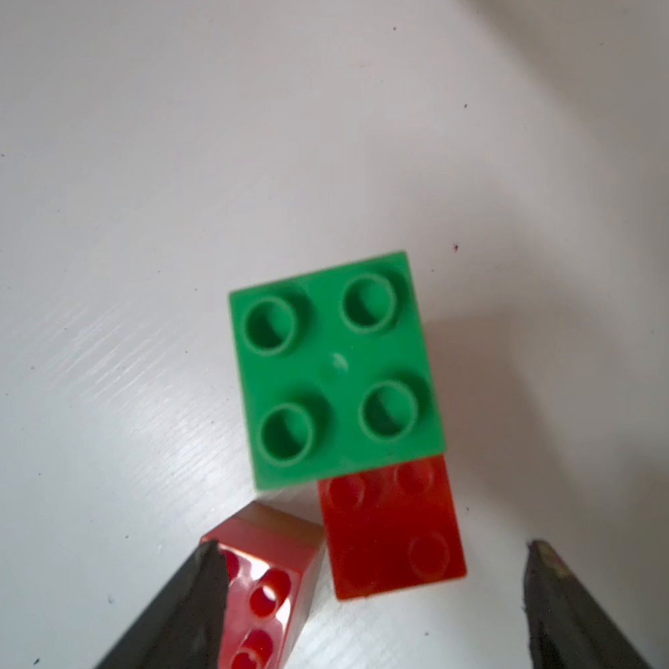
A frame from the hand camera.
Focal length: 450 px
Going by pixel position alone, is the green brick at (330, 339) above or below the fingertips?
Above
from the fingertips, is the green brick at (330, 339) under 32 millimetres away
No
